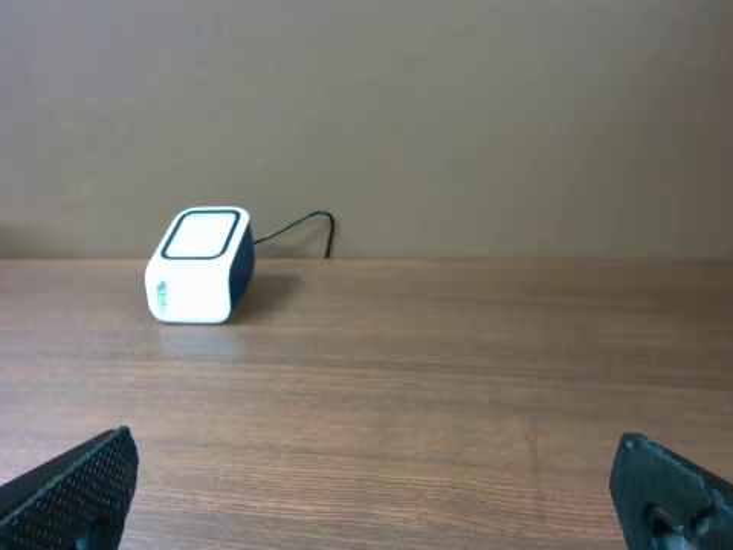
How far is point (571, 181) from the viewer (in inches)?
22.28

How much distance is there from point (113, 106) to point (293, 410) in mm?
449

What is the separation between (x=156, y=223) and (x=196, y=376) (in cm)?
30.9

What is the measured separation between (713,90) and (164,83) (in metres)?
0.604

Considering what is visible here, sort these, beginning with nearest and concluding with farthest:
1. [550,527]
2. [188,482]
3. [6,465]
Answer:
[550,527]
[188,482]
[6,465]

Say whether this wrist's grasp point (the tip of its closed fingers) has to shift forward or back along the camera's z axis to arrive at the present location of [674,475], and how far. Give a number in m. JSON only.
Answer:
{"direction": "back", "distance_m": 0.019}

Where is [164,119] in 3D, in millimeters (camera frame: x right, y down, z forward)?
(-243, -187, 597)

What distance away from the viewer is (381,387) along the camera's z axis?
403 millimetres

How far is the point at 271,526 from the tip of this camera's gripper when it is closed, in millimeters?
235

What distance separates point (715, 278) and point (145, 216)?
27.22 inches

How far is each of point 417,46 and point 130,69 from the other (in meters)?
0.332

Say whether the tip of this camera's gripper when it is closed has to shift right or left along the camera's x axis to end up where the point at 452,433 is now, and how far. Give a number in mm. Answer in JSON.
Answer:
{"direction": "right", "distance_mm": 60}

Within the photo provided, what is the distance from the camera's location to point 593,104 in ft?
1.731

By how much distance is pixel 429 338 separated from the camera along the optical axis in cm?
46.3

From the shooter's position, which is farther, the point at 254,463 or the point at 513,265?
the point at 513,265

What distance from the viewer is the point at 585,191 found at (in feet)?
1.868

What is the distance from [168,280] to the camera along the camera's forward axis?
1.620 ft

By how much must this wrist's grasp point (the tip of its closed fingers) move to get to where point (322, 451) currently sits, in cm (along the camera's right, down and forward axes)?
(-3.1, 8.8, 24.9)

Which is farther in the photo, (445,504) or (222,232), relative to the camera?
(222,232)

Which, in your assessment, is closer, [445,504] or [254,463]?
[445,504]

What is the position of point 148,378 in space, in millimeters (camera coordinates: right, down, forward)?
(-189, 89, 432)

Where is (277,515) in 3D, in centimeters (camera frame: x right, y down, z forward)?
(-5.4, 14.5, 29.9)

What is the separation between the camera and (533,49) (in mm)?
512

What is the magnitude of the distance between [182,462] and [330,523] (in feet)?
0.386

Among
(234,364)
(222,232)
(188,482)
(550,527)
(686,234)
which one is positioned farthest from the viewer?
(686,234)

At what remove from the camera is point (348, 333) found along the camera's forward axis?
47.7 centimetres

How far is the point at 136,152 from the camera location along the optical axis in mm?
619
